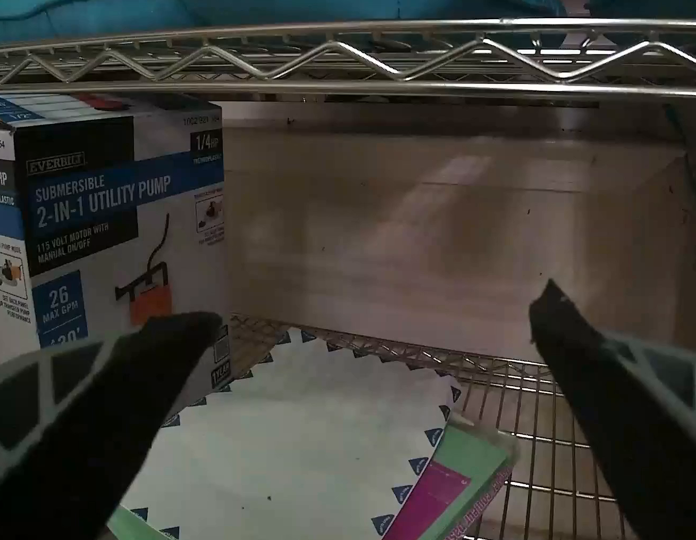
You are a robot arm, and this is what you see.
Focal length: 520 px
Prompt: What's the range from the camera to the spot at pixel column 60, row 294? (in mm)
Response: roughly 400 mm

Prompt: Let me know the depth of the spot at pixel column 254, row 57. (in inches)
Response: roughly 9 in

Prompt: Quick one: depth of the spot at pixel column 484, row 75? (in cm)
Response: roughly 18 cm

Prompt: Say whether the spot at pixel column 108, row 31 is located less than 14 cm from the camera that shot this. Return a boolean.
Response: false

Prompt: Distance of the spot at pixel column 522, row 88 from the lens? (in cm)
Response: roughly 17 cm

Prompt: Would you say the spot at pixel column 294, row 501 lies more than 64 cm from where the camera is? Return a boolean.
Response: false

